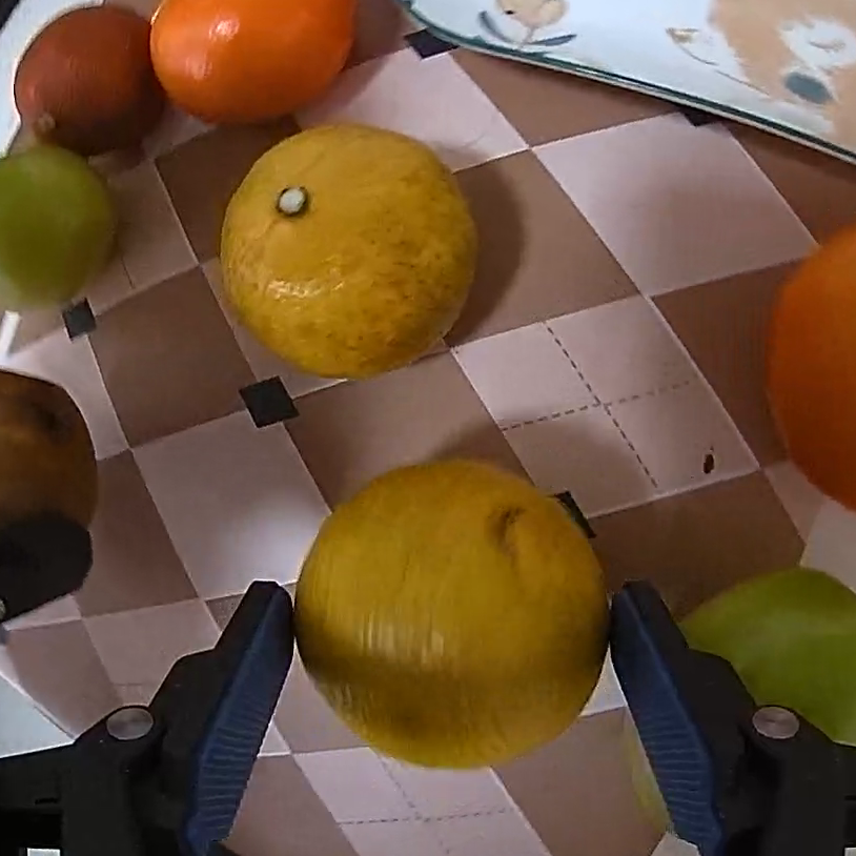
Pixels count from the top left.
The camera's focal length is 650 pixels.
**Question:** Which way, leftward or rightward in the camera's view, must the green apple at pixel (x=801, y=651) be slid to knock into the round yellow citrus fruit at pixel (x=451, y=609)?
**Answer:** Leftward

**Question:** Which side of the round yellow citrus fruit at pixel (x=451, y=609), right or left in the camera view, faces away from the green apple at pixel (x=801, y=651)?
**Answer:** Left

